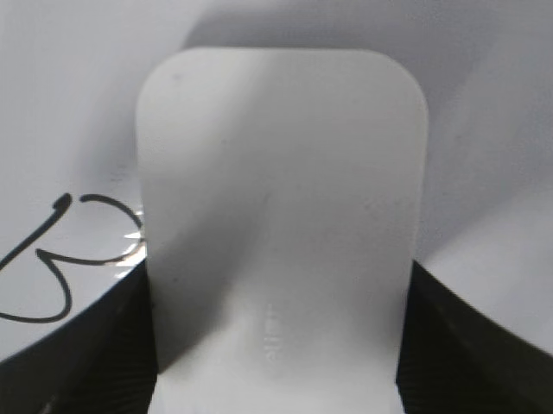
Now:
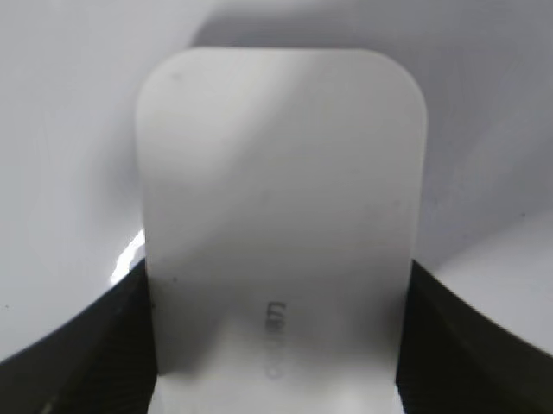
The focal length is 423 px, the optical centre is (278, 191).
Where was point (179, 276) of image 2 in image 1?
moved
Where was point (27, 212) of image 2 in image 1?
out of view
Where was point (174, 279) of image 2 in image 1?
moved
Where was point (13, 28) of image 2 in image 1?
out of view
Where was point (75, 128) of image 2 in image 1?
out of view
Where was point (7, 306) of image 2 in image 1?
out of view
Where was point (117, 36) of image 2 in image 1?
out of view
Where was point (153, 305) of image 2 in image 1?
on the gripper
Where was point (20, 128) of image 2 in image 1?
out of view
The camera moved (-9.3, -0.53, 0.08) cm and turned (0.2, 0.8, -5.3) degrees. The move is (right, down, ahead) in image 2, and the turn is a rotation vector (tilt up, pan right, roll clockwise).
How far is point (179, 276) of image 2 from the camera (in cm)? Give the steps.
In image 1: it moved, so can't triangulate
Depth by eye ≈ 9.8 cm
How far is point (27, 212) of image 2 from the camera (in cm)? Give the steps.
In image 1: out of view, so can't triangulate
Depth by eye ≈ 16.3 cm
